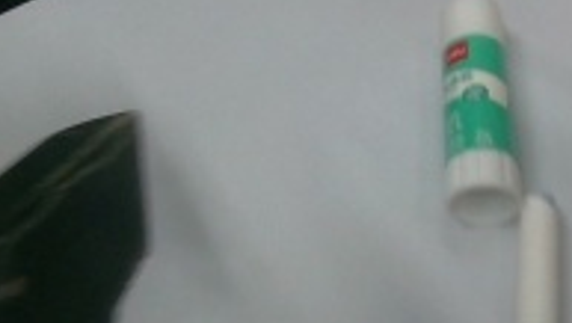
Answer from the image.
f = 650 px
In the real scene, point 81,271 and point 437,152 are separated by 18.0 cm, point to point.
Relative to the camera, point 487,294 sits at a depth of 20.1 cm.
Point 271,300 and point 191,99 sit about 11.1 cm from each other.
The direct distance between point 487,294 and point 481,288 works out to 0.3 cm.
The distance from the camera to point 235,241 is 24.2 cm.
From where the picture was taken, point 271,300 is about 22.2 cm away.
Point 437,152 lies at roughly 24.0 cm from the camera.
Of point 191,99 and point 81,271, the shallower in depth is point 81,271.
